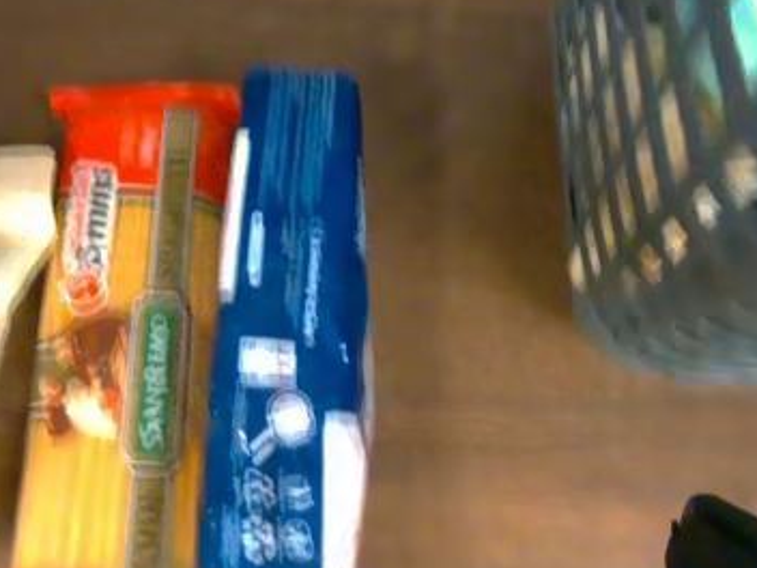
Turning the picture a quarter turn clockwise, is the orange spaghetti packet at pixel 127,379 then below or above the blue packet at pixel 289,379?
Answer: above
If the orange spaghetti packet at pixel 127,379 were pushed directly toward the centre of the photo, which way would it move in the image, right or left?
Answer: right
